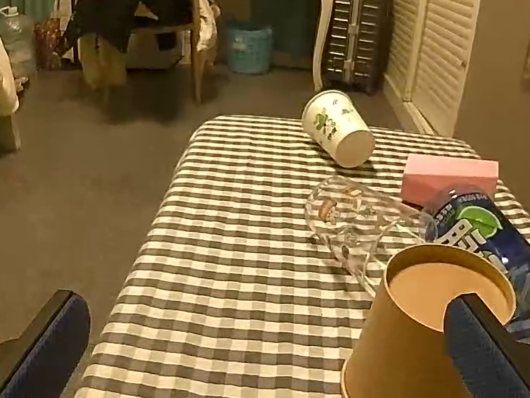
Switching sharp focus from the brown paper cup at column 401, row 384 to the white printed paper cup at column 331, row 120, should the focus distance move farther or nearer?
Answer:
farther
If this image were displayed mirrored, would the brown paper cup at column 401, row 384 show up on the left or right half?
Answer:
left
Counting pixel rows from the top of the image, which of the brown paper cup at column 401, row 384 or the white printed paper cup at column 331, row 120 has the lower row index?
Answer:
the white printed paper cup
